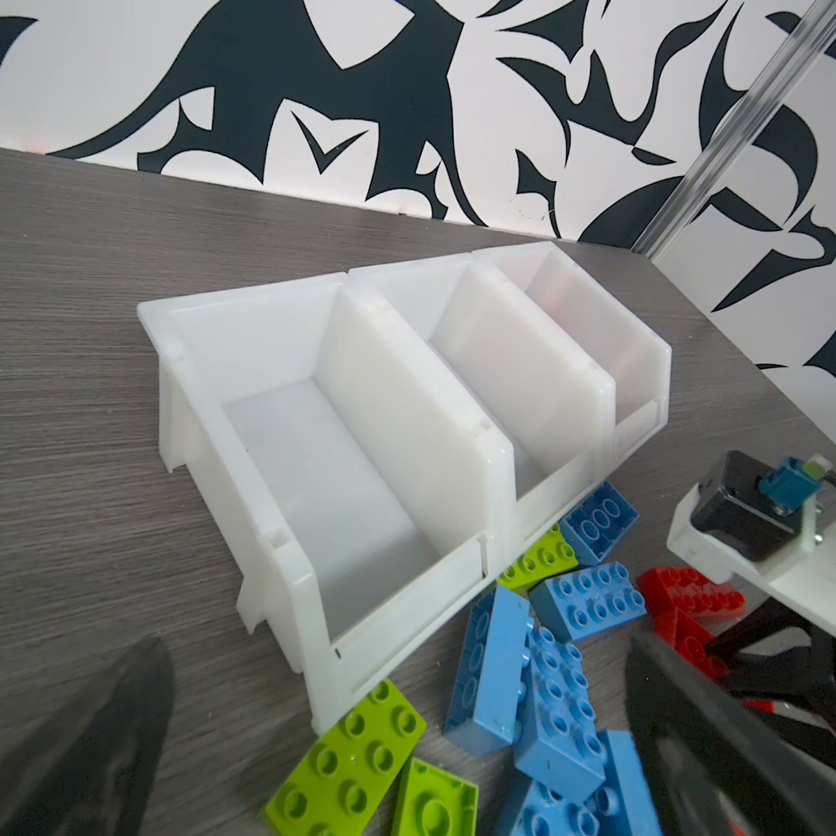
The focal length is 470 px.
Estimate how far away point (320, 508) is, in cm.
27.1
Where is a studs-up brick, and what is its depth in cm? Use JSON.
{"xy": [582, 602], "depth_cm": 27.4}
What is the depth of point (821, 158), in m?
0.622
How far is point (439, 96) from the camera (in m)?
0.519
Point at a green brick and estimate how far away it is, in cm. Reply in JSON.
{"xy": [327, 799], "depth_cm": 17.3}
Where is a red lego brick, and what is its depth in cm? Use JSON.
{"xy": [676, 587], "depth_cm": 30.6}
